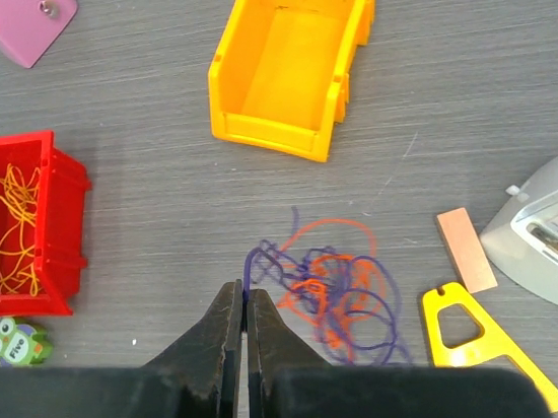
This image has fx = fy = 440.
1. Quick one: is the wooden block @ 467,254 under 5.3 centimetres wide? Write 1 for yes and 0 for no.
1
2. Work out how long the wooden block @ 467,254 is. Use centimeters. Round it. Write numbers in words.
Seven centimetres.
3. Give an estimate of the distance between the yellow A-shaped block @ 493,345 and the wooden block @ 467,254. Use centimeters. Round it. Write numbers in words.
Eight centimetres.
